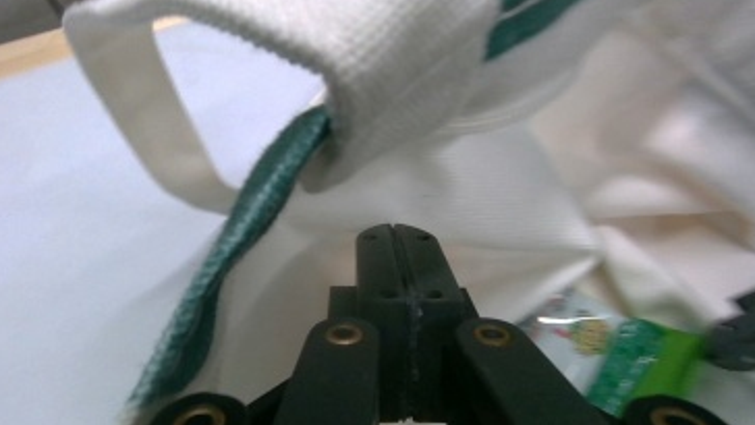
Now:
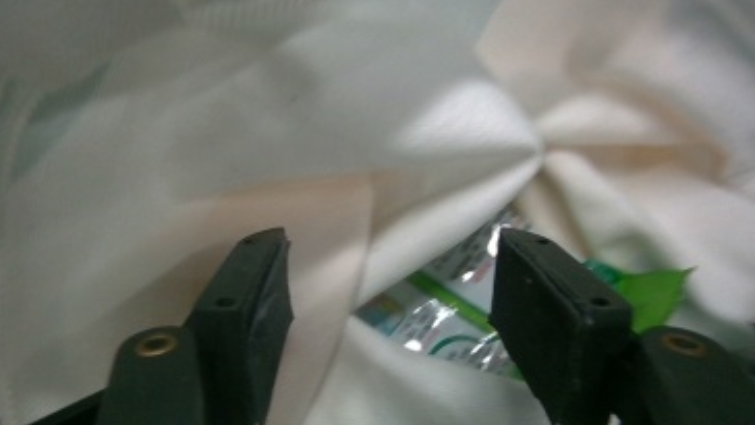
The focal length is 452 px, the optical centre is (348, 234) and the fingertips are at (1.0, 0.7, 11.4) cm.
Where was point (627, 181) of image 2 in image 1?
[659, 247]
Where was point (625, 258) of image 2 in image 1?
[666, 322]
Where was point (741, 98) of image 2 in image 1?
out of view
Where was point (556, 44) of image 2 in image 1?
[590, 130]
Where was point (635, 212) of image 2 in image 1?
[674, 281]
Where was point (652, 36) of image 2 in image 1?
[674, 123]
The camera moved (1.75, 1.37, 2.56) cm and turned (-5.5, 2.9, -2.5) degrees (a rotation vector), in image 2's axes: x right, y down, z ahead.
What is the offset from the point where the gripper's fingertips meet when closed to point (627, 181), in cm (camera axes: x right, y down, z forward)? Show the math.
Same point in image 1: (659, 247)
Lens distortion: small
Corrected for the turn = (659, 247) rotated by (5.5, -2.9, 2.5) degrees = (627, 217)
Parallax in y = 217 - 181 = 36 px
Pixels from centre = 217 - 234 = -17 px
Depth = (focal length · move down - pixels from centre · move ahead) / parallax = (452 · 1.37 - (-17) · 2.56) / 36 = (619.24 - (-43.52)) / 36 = 662.76 / 36 = 18.4 cm
Right of the camera = (x - centre x) · depth / focal length = (627 - 348) · 18.4 / 452 = 11.4 cm
Down from the camera = (y - centre y) · depth / focal length = (181 - 234) · 18.4 / 452 = -2.2 cm
Offset = (right, down, depth) - fingertips = (11.4, -2.2, 18.4) - (1.0, 0.7, 11.4) = (10.4, -2.9, 7.0) cm
Between the fingers? no
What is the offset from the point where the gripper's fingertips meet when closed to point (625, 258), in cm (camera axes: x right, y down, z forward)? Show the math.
Same point in image 1: (666, 322)
Lens distortion: small
Corrected for the turn = (666, 322) rotated by (5.5, -2.9, 2.5) degrees = (626, 288)
Parallax in y = 288 - 258 = 30 px
Pixels from centre = 288 - 234 = 54 px
Depth = (focal length · move down - pixels from centre · move ahead) / parallax = (452 · 1.37 - 54 · 2.56) / 30 = (619.24 - 138.24) / 30 = 481 / 30 = 16.0 cm
Right of the camera = (x - centre x) · depth / focal length = (625 - 348) · 16.0 / 452 = 9.8 cm
Down from the camera = (y - centre y) · depth / focal length = (258 - 234) · 16.0 / 452 = 0.8 cm
Offset = (right, down, depth) - fingertips = (9.8, 0.8, 16.0) - (1.0, 0.7, 11.4) = (8.8, 0.1, 4.6) cm
Between the fingers? no
